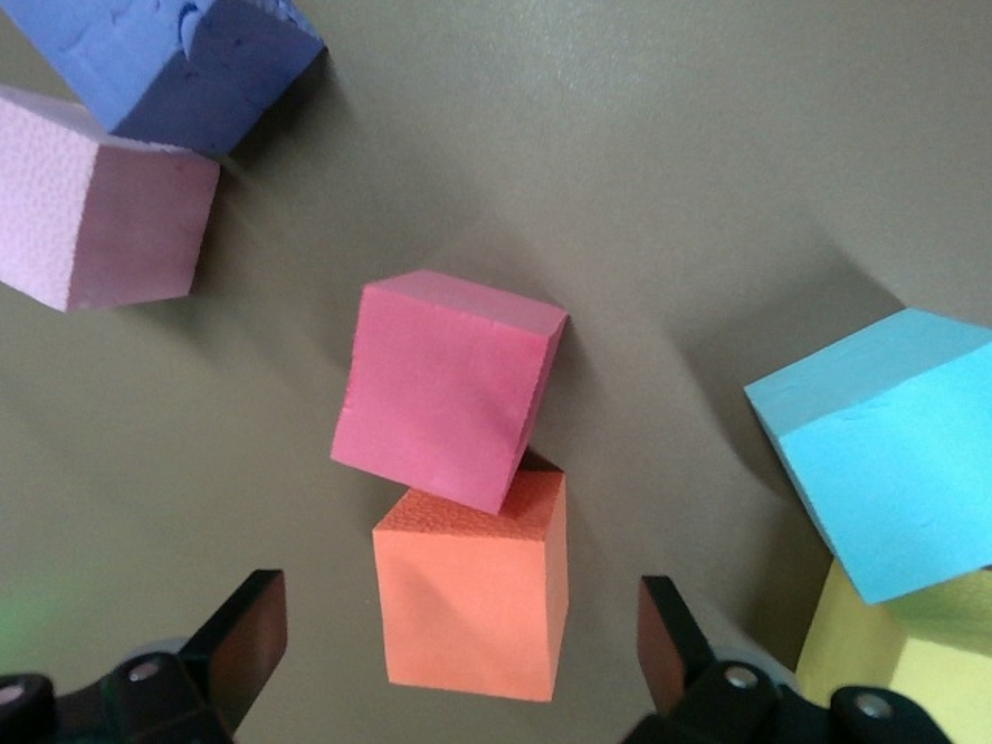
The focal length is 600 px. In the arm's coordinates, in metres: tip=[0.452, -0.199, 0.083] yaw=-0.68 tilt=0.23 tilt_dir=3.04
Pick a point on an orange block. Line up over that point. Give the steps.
Orange block: pixel (473, 583)
Going straight down, the gripper lands at: (488, 550)
Error right in the picture ≈ -0.005 m
Error up in the picture ≈ -0.013 m
Picture right, in the arm's axes = (cos(yaw), sin(yaw)) = (cos(-0.68), sin(-0.68)) = (0.778, -0.629)
Picture up, in the arm's axes = (-sin(yaw), cos(yaw)) = (0.629, 0.778)
Move = error right × picture right + error up × picture up = -0.005 × (0.778, -0.629) + (-0.013) × (0.629, 0.778) = (-0.012, -0.007) m
Target = tip + move = (0.452, -0.199) + (-0.012, -0.007) = (0.440, -0.206) m
Distance to move = √((-0.012)² + (-0.007)²) = 0.014 m
Lined up to begin with (within 0.02 m)? 0.014 < 0.02, so yes
